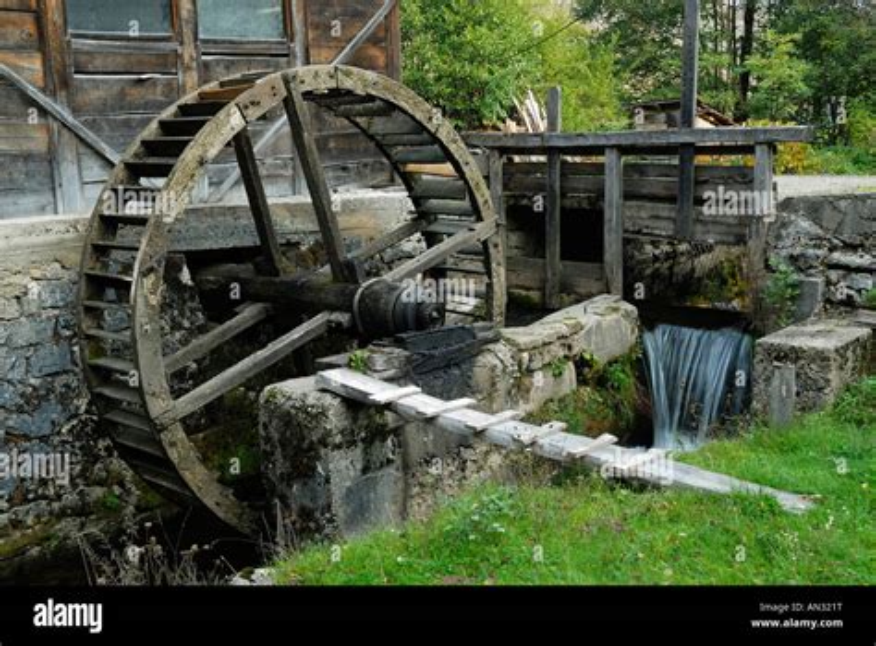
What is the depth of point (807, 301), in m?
6.934
